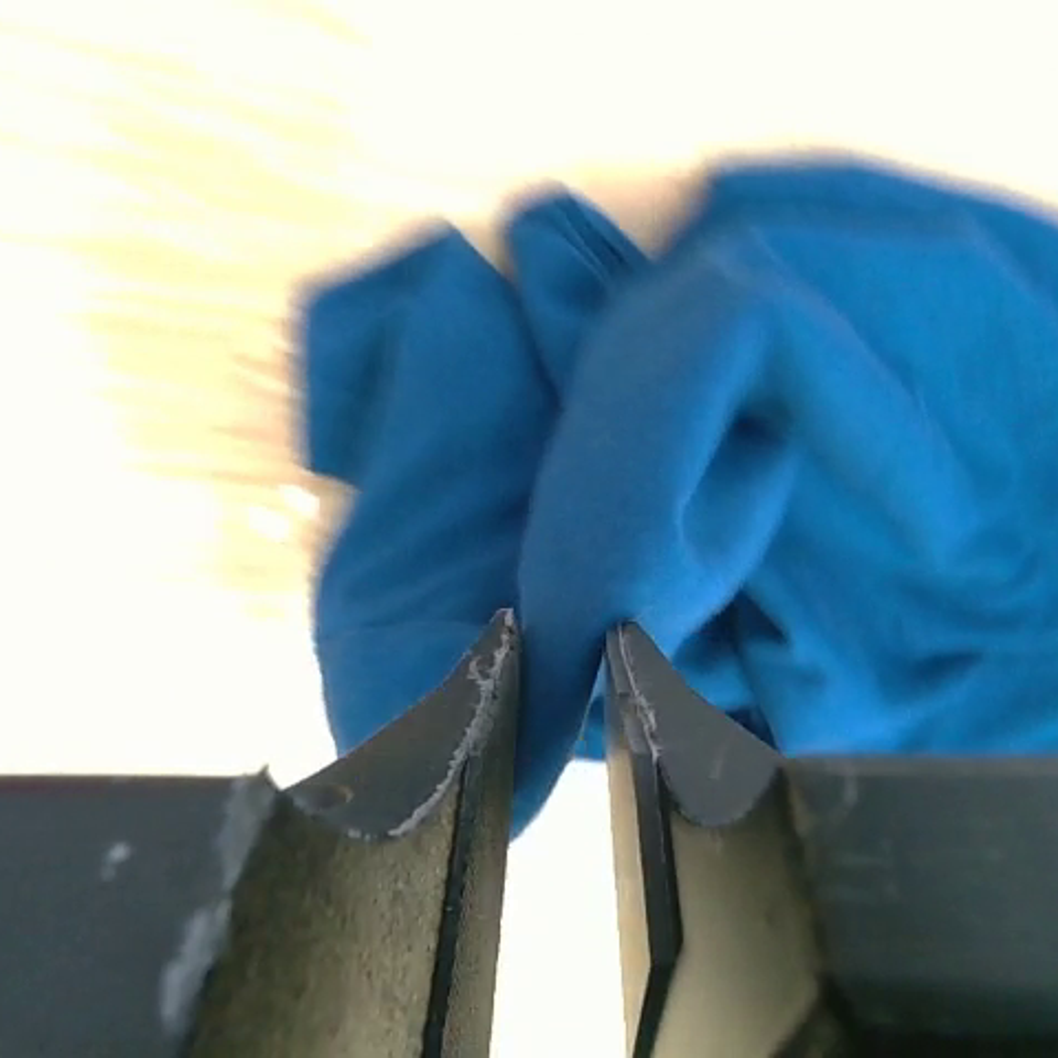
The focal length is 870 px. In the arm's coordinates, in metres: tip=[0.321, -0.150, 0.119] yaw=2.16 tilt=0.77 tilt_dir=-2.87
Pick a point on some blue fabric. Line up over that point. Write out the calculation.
Blue fabric: at (920, 457)
Going straight down, the gripper lands at: (557, 630)
Error right in the image: about 0.112 m
Error up in the image: about 0.026 m
Image right, in the arm's axes = (cos(yaw), sin(yaw)) = (cos(2.16), sin(2.16)) = (-0.556, 0.831)
Image up, in the arm's axes = (-sin(yaw), cos(yaw)) = (-0.831, -0.556)
Move = error right * image right + error up * image up = 0.112 * (-0.556, 0.831) + 0.026 * (-0.831, -0.556) = (-0.084, 0.079) m
New position = tip + move = (0.321, -0.150) + (-0.084, 0.079) = (0.237, -0.071) m
Length of the move = sqrt((-0.084)^2 + 0.079^2) = 0.115 m
Lined up to begin with (within 0.02 m)? 0.115 >= 0.02, so no
